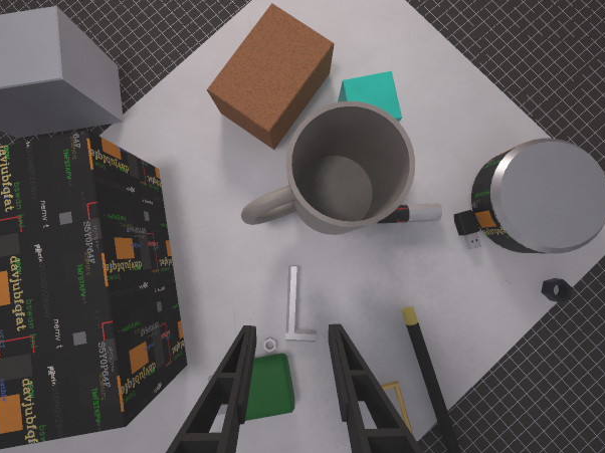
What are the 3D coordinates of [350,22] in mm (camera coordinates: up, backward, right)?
(181, -263, 42)

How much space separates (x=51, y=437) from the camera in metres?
0.16

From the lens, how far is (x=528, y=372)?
0.799ft

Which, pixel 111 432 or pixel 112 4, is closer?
pixel 111 432

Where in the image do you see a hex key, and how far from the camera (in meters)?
(293, 309), 0.238 meters

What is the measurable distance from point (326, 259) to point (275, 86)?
139mm

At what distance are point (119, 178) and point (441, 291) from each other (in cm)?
25.3

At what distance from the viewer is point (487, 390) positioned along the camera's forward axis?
0.24 meters

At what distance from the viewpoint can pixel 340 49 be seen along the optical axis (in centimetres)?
26.2

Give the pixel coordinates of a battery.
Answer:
[414, 213]

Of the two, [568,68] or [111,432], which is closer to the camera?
[111,432]

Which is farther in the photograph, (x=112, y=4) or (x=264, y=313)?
(x=112, y=4)

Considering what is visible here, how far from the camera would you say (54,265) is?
0.534 feet

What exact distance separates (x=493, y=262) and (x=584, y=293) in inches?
3.00

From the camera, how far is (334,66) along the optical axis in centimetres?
26.1

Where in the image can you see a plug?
(268, 388)

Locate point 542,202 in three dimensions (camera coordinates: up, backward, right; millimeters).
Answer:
(17, -216, 170)

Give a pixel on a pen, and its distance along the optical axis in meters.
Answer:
[432,385], 0.232 meters

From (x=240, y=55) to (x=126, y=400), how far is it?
0.23m

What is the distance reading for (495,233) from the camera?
23.2 cm

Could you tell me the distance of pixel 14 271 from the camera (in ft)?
0.53

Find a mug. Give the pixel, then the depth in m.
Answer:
(342, 171), 0.250 m

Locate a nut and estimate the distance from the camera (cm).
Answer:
[267,348], 24.0 cm
